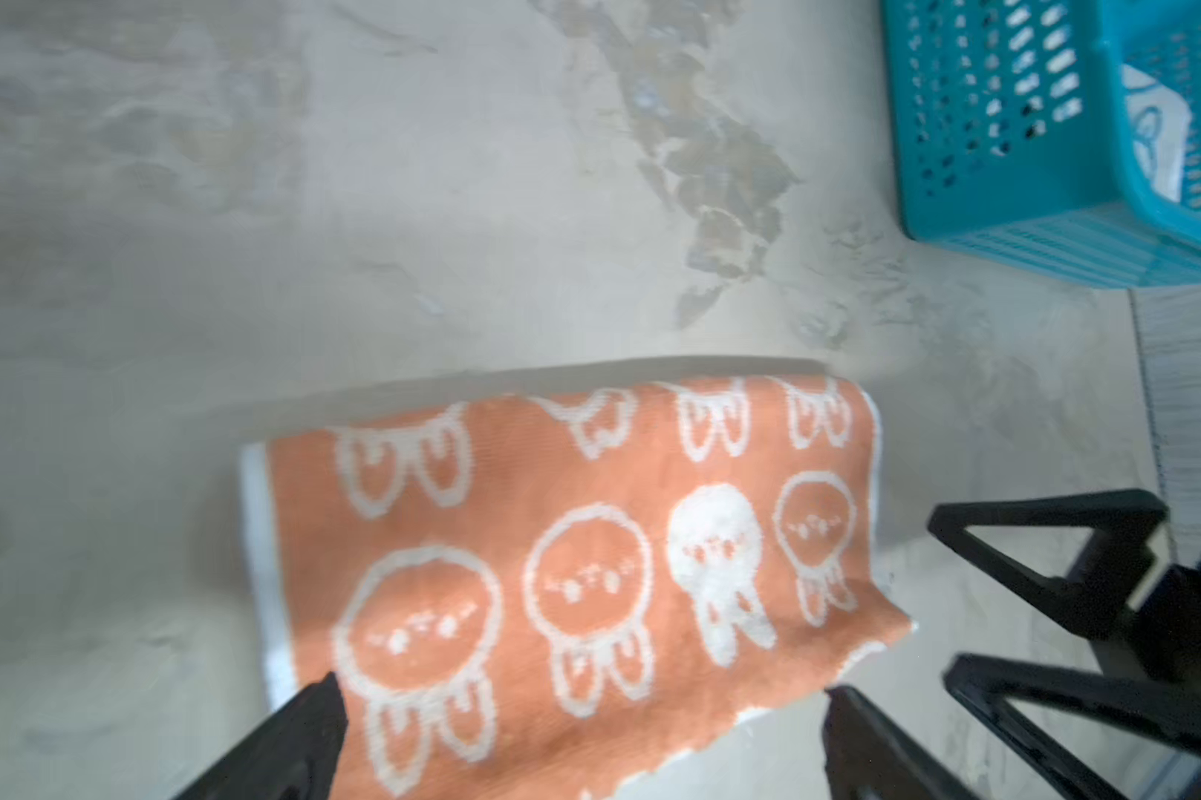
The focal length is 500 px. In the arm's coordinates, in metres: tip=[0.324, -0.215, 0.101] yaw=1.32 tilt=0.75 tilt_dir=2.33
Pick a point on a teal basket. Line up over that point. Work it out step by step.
Teal basket: pixel (1023, 187)
Spot straight below the gripper: (474, 634)
Error right in the picture: about 0.238 m
Error up in the picture: about 0.176 m
Picture right, in the arm's axes = (cos(yaw), sin(yaw)) = (cos(1.32), sin(1.32)) = (0.248, 0.969)
Picture up, in the arm's axes = (-sin(yaw), cos(yaw)) = (-0.969, 0.248)
Move = error right * picture right + error up * picture up = 0.238 * (0.248, 0.969) + 0.176 * (-0.969, 0.248) = (-0.112, 0.274) m
New position = tip + move = (0.324, -0.215) + (-0.112, 0.274) = (0.212, 0.059) m
Distance to move = sqrt((-0.112)^2 + 0.274^2) = 0.296 m
Lined up before the move (within 0.02 m)? 0.296 >= 0.02, so no
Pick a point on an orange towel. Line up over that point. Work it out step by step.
Orange towel: pixel (562, 579)
Spot straight below the gripper: (474, 634)
Error right in the picture: about 0.029 m
Error up in the picture: about 0.015 m
Picture right, in the arm's axes = (cos(yaw), sin(yaw)) = (cos(1.32), sin(1.32)) = (0.248, 0.969)
Picture up, in the arm's axes = (-sin(yaw), cos(yaw)) = (-0.969, 0.248)
Move = error right * picture right + error up * picture up = 0.029 * (0.248, 0.969) + 0.015 * (-0.969, 0.248) = (-0.007, 0.032) m
New position = tip + move = (0.324, -0.215) + (-0.007, 0.032) = (0.317, -0.183) m
Distance to move = sqrt((-0.007)^2 + 0.032^2) = 0.033 m
Lined up before the move (within 0.02 m)? 0.033 >= 0.02, so no
